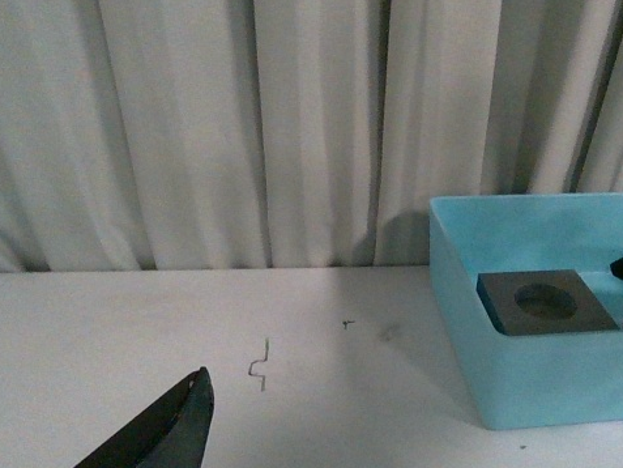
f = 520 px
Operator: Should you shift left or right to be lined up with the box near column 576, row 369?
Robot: right
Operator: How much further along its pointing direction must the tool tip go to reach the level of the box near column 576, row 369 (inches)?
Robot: 8 inches
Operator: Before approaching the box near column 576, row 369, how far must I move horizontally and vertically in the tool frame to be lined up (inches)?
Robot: right: 6 inches; down: 7 inches
